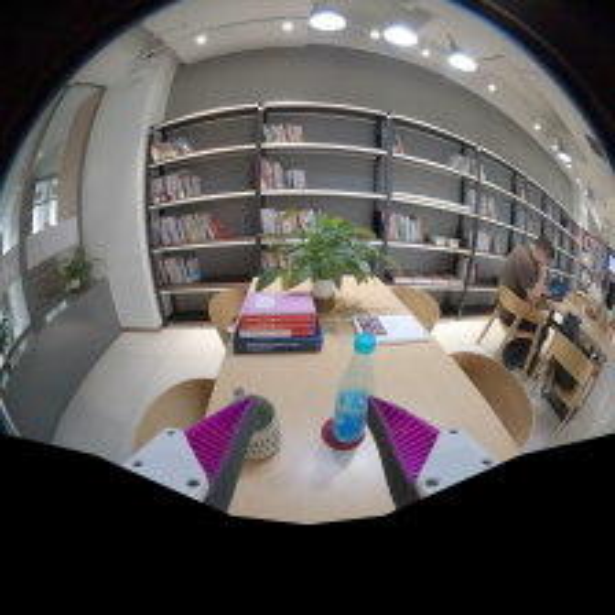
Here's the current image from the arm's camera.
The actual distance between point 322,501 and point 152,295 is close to 232.3 cm.
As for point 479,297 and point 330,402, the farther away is point 479,297.
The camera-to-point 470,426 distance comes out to 39.9 cm.
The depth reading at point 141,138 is 129.3 cm.
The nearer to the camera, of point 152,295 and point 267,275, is point 267,275.
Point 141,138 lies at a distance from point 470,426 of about 274.0 cm.
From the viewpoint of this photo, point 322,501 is 29.5 cm away.
